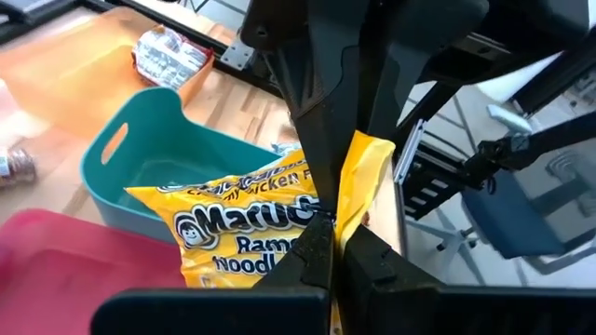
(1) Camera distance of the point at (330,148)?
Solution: approx. 95 mm
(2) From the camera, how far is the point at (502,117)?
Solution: approx. 1444 mm
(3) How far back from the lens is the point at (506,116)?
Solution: approx. 1452 mm
